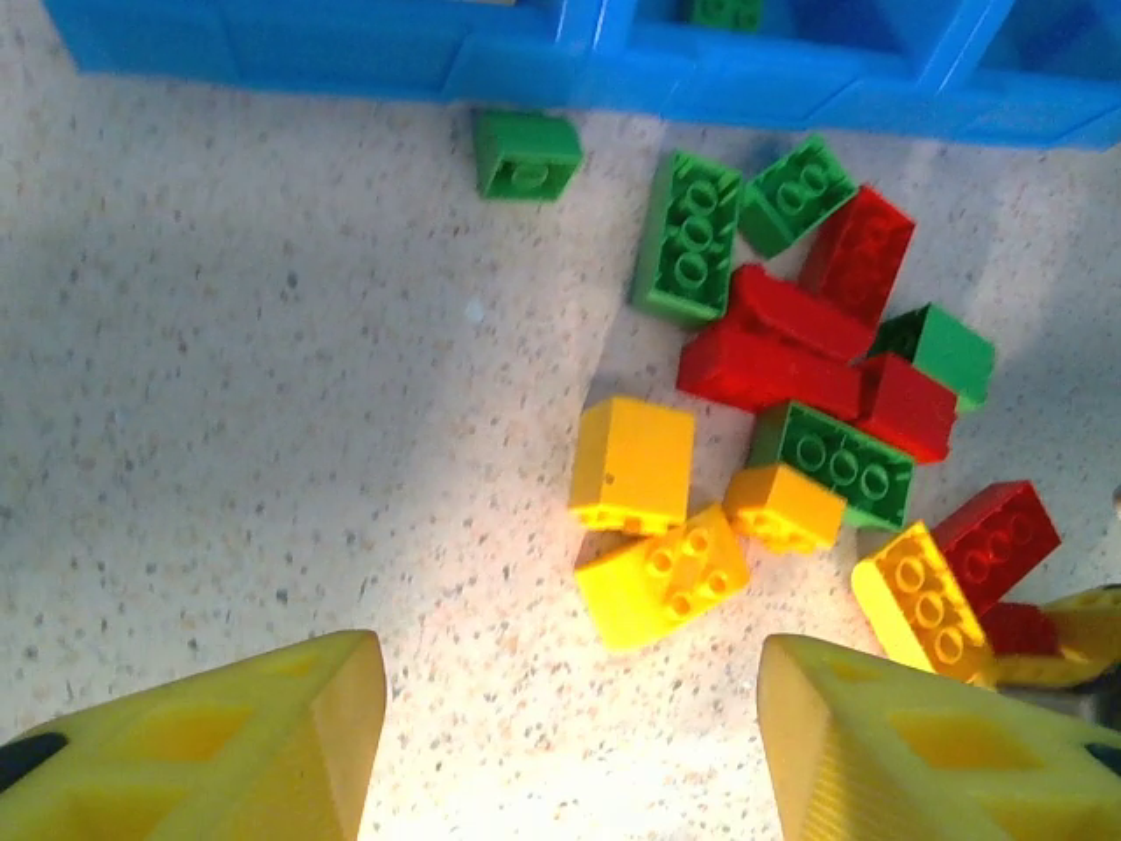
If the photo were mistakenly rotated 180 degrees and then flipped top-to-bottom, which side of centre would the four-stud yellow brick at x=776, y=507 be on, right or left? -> left
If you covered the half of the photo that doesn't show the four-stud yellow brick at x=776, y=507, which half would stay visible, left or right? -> right
